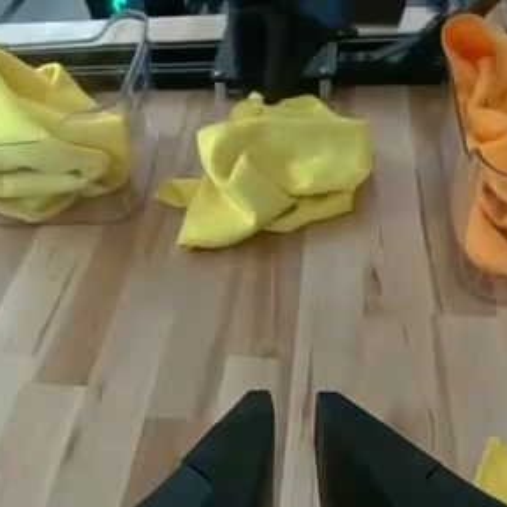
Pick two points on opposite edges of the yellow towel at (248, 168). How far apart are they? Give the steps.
Actual span: about 17.7 cm
Endpoints: (161, 188), (368, 141)
Span in the image = sqrt((368 - 161)^2 + (188 - 141)^2) = 212 px
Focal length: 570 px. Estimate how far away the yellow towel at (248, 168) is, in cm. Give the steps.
Distance = focal length * actual span / span in the image = 570 * 17.7 / 212 = 47.6 cm
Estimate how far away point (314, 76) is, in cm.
56.9
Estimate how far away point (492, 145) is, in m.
0.35
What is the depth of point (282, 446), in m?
0.33
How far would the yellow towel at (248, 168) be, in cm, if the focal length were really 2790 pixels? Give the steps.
Distance = focal length * actual span / span in the image = 2790 * 17.7 / 212 = 232.9 cm
